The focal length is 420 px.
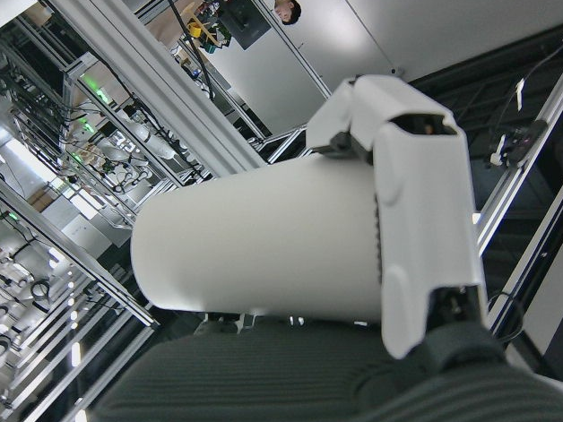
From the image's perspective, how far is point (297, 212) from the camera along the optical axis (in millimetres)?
133

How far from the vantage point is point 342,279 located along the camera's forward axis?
12.7 cm

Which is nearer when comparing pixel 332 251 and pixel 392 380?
pixel 392 380

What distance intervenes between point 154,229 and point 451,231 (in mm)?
121

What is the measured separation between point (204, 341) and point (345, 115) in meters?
0.079

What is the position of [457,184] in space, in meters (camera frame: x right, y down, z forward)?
(0.041, -0.006, 0.098)

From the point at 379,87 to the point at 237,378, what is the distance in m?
0.086

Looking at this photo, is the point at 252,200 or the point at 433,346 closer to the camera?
the point at 433,346

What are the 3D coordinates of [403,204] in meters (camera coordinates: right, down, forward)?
(0.028, -0.001, 0.095)

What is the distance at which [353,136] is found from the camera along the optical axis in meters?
0.117

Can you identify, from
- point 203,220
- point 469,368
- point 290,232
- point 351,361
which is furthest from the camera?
point 203,220

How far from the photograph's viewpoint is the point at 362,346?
0.120 meters

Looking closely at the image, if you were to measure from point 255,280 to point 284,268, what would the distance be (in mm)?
13

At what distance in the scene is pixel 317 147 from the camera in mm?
134

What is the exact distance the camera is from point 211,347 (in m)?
0.121

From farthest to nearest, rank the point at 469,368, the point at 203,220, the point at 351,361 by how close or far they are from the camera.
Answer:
1. the point at 203,220
2. the point at 351,361
3. the point at 469,368

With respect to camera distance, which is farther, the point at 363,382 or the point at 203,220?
the point at 203,220

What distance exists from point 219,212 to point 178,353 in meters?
0.053

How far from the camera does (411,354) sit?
9.6 cm

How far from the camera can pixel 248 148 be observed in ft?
1.825

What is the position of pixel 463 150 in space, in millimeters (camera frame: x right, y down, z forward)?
(44, -14, 100)

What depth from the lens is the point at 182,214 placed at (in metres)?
0.166
